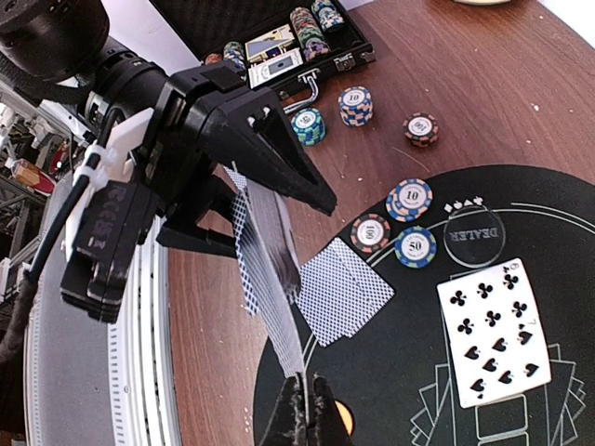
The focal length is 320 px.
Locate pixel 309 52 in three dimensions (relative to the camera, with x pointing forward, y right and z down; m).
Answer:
(0.426, 0.011, -0.250)

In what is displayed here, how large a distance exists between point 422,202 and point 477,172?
0.230 feet

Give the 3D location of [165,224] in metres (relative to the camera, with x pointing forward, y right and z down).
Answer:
(0.172, -0.079, 0.002)

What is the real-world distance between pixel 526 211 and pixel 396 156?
0.155m

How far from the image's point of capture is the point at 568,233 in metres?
0.227

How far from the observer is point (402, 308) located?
27.3cm

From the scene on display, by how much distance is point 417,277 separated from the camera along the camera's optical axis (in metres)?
0.278

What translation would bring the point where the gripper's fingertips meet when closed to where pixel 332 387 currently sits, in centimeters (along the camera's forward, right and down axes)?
(17.6, 2.7, 10.3)

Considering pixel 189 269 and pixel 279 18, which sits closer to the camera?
pixel 189 269

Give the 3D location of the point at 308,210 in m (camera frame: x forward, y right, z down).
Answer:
(0.360, 0.007, -0.011)

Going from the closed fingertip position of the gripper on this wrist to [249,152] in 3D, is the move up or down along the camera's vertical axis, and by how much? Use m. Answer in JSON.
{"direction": "up", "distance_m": 0.085}

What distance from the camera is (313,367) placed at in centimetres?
28.4

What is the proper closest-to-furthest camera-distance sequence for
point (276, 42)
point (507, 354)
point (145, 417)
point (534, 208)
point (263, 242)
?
point (263, 242)
point (507, 354)
point (534, 208)
point (145, 417)
point (276, 42)

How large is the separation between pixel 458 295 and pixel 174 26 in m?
0.628

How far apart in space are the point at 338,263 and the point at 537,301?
199 millimetres

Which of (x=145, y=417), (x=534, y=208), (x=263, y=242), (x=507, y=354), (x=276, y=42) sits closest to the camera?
(x=263, y=242)

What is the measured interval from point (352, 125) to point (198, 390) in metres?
0.375

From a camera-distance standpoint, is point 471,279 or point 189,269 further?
point 189,269

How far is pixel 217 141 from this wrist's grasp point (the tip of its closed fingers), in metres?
0.105

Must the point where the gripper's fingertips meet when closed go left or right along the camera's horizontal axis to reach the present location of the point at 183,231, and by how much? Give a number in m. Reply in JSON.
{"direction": "left", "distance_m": 0.071}

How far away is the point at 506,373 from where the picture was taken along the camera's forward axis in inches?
8.22

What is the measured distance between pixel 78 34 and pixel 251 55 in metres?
0.450

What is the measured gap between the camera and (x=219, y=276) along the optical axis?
0.375 metres

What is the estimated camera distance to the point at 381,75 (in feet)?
1.302

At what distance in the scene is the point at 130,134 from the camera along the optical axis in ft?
0.415

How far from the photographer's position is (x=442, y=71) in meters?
0.359

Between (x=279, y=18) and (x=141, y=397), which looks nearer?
(x=141, y=397)
